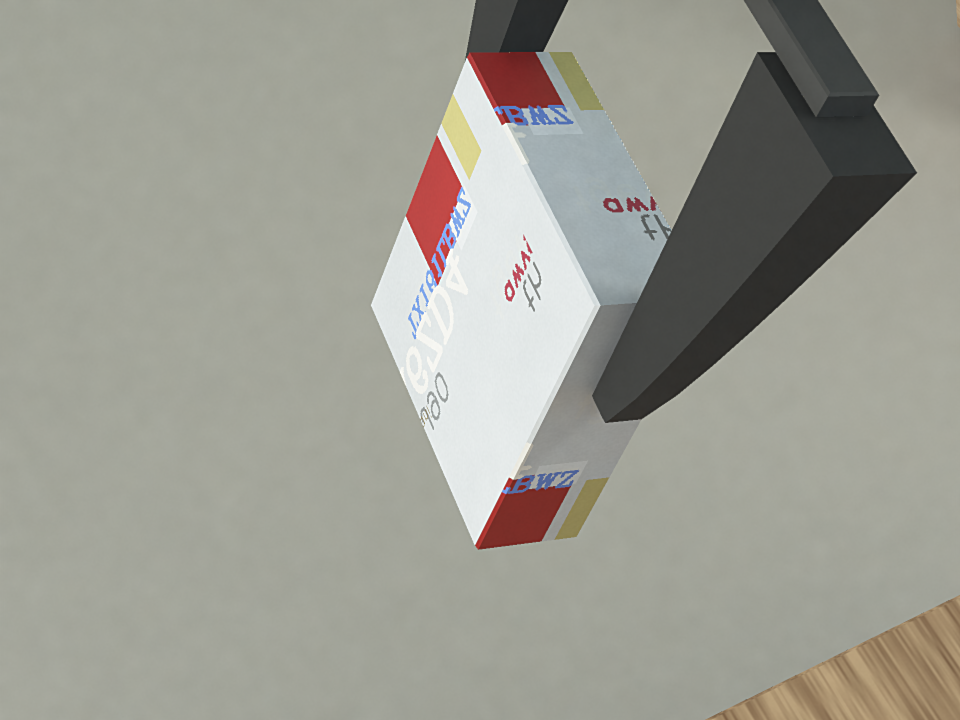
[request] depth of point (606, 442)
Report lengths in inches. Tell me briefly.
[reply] Looks like 18.3 inches.
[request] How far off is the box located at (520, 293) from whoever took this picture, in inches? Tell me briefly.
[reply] Maybe 17.8 inches.
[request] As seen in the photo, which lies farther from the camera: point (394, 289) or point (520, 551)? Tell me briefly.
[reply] It would be point (520, 551).
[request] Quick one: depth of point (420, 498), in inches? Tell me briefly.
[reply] 58.6 inches, roughly.
